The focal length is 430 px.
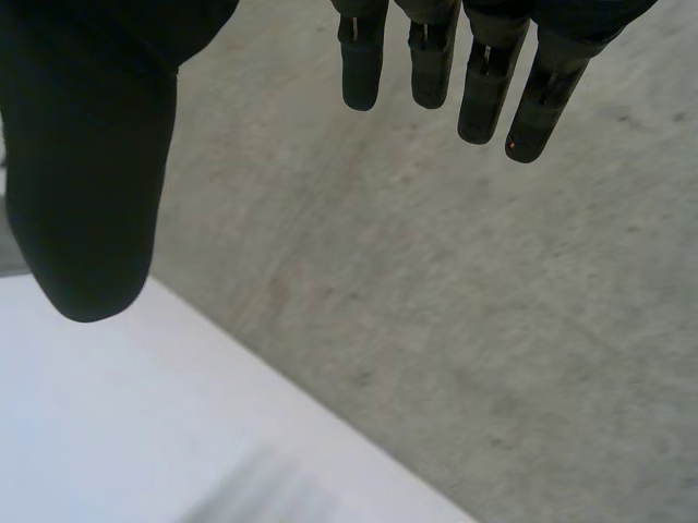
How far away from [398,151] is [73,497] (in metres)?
0.541

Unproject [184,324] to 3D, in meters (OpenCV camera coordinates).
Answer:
(-0.238, 0.099, 0.638)

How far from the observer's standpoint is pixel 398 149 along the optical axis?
636 mm

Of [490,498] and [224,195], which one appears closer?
[490,498]

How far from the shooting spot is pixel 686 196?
54.5cm

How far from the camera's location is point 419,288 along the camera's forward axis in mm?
624

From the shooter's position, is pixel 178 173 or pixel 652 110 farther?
pixel 178 173

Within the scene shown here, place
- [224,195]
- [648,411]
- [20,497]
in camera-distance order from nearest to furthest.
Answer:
[20,497] → [648,411] → [224,195]

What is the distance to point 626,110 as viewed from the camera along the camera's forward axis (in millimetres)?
564

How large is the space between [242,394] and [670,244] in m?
0.582

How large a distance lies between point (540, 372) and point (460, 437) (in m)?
0.144

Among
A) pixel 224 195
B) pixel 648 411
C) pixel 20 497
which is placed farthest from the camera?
pixel 224 195

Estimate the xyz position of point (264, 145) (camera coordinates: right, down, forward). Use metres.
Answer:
(-0.129, -0.181, 0.690)

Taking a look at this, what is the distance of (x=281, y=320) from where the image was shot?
67.5cm

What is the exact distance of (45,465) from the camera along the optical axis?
305 millimetres

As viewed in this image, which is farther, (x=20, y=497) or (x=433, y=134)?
(x=433, y=134)

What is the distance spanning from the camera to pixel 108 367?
44.2 cm

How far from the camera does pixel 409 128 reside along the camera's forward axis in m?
0.633

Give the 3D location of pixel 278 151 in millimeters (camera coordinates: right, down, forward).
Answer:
(-106, -169, 683)

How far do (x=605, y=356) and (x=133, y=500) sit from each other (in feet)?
1.841

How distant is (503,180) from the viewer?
0.599 metres

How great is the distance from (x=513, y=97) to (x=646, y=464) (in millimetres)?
517

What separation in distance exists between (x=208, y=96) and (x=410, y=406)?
59.2cm
